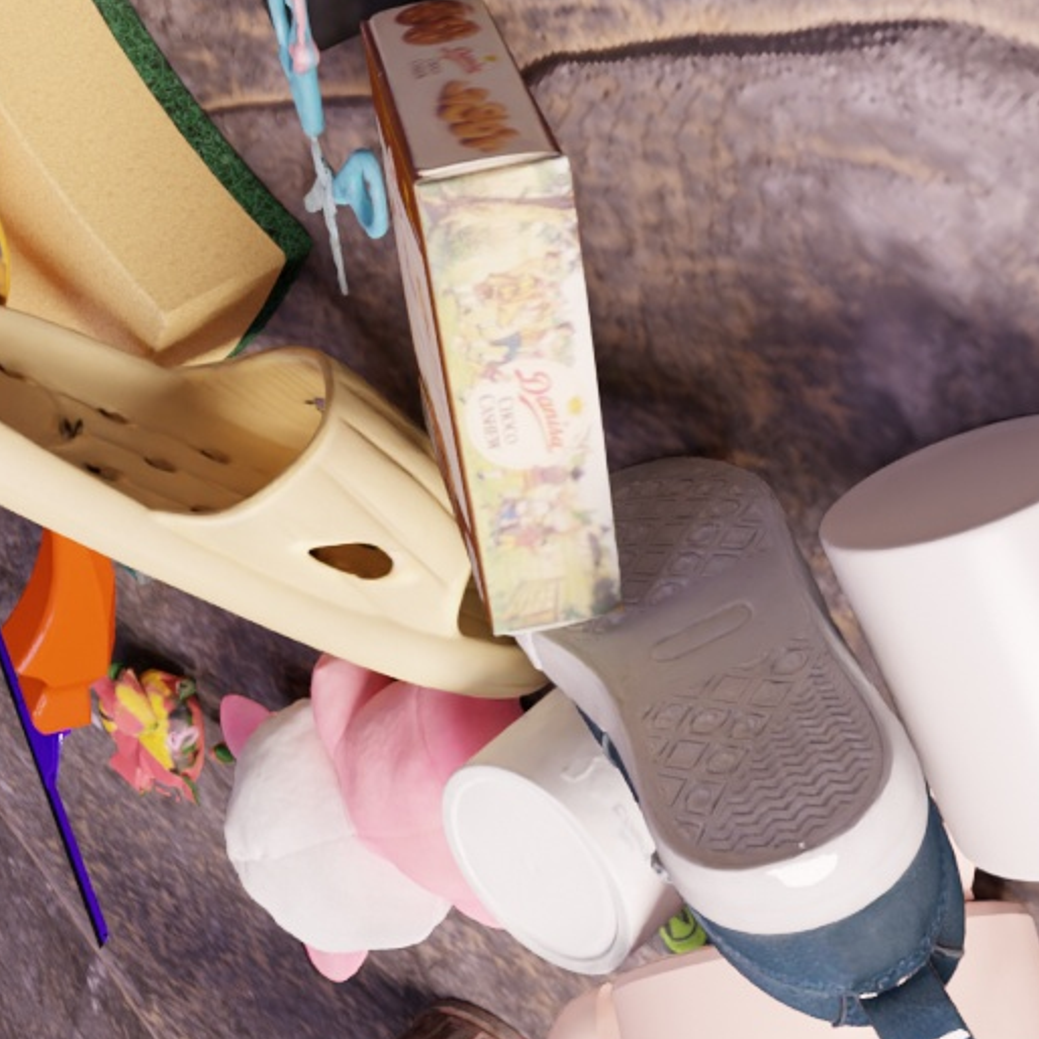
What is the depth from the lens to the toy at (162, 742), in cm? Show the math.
Edges: (110, 759), (233, 759)
Real size across the line of sight ≈ 6.4 cm
Size in pixels = 233 - 110 = 123 px
Focal length ≈ 1850 px
Depth = focal length · real size / size in pixels = 1850 · 6.4 / 123 = 96.3 cm
